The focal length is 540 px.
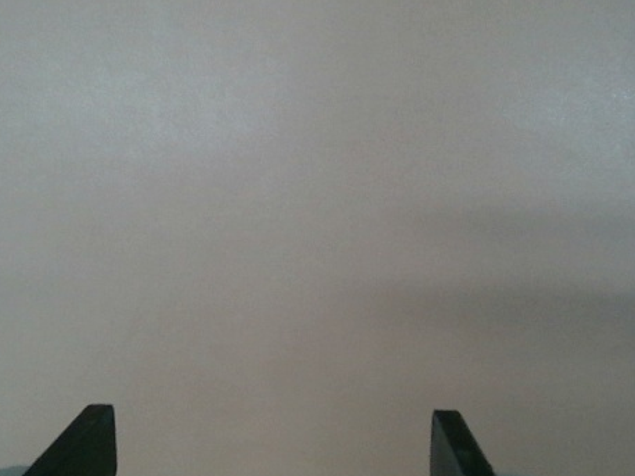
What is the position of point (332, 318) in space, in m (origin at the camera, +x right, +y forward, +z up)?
(0.016, 0.609, -0.091)

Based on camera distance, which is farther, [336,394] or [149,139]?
[336,394]

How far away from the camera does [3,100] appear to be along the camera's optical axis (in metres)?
0.577

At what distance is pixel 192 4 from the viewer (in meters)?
0.556

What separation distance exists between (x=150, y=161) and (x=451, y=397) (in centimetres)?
43.1

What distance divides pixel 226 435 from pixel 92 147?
36.4 centimetres

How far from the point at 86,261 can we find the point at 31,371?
0.154 m

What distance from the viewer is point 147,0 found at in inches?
21.90

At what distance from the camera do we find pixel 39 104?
0.577 m

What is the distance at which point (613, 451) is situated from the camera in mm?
626

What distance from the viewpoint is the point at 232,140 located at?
1.897ft

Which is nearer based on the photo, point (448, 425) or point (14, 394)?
point (448, 425)

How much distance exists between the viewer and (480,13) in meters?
0.551

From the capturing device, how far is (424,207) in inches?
23.08

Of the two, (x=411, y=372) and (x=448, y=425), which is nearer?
(x=448, y=425)

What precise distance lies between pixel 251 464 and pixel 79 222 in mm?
346

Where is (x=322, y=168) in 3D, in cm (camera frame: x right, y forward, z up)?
(0.5, 58.2, 7.5)

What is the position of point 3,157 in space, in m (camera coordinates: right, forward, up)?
(-0.349, 0.587, 0.089)

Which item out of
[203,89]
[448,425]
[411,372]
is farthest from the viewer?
[411,372]

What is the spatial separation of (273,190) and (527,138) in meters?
0.276

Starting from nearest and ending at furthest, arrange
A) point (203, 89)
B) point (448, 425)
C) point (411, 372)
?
point (448, 425) → point (203, 89) → point (411, 372)

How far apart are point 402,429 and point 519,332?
6.87 inches

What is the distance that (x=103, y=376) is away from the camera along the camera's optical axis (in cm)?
62.7
